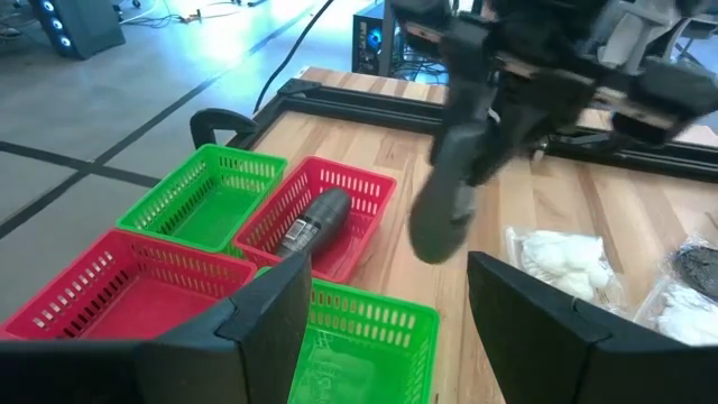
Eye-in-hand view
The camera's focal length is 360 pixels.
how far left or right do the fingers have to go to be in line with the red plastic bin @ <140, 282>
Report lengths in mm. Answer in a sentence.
I need to move sideways to line up with the red plastic bin @ <140, 282>, and the move is 228 mm to the left.
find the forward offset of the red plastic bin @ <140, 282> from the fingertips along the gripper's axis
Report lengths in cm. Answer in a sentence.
The approach-axis offset between the TCP and the red plastic bin @ <140, 282> is 21.0 cm.
